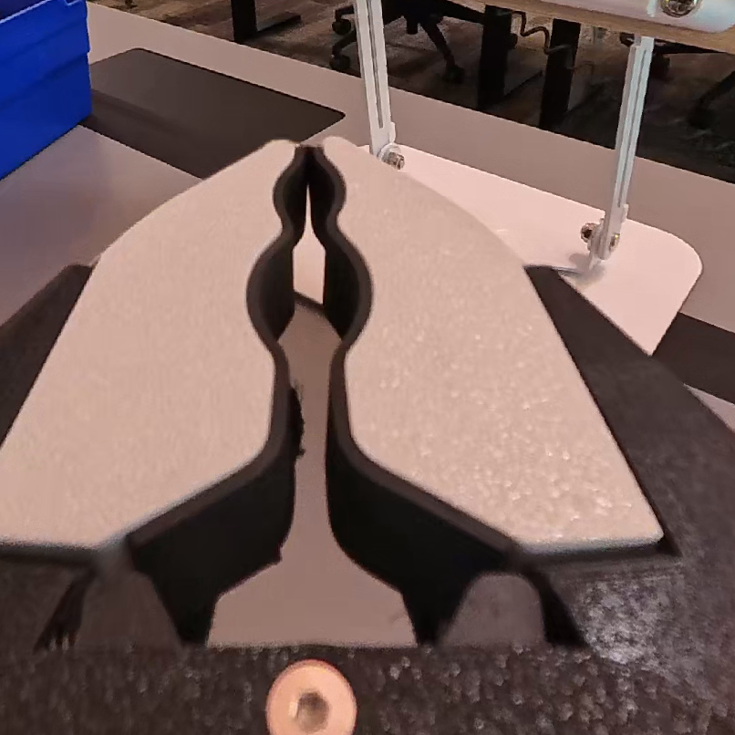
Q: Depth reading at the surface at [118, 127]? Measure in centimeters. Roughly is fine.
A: Approx. 52 cm.
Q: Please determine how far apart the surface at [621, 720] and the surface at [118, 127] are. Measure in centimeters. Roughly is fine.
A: Approx. 55 cm.
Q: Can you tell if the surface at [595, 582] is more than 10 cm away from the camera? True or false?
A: False.
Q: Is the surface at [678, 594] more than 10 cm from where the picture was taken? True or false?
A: False.
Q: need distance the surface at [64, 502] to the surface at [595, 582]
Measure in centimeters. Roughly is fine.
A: Approx. 5 cm.
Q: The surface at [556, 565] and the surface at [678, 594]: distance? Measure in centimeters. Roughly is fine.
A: Approx. 1 cm.
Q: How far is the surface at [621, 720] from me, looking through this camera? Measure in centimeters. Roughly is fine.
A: Approx. 6 cm.
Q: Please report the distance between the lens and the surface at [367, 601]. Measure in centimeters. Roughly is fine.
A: Approx. 27 cm.
